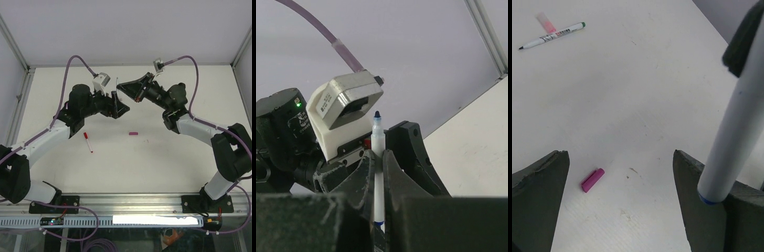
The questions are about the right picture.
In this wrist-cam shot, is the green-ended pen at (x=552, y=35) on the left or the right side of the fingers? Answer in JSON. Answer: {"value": "left"}
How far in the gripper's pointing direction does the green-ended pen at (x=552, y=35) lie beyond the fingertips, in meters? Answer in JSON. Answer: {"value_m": 0.283}
